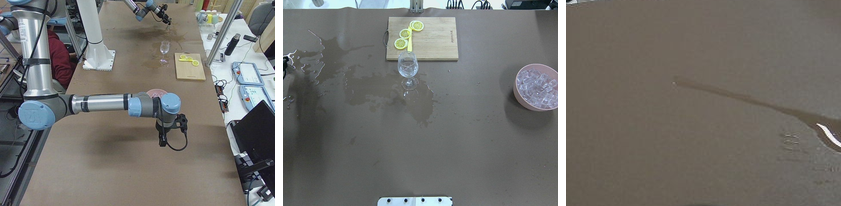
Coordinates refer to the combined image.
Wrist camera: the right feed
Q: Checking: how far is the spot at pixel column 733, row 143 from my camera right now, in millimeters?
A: 304
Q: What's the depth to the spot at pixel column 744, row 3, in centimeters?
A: 43.4
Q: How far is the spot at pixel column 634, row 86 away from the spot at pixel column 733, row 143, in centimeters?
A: 8.8
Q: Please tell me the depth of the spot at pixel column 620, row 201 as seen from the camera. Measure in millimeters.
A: 269
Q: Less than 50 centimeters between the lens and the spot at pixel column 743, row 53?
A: Yes.
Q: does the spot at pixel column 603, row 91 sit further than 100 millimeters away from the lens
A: Yes.
